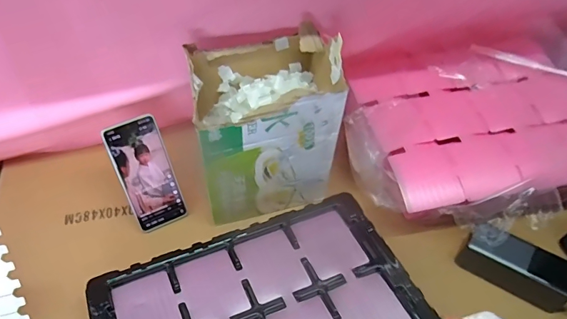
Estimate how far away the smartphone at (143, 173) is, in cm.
62.0
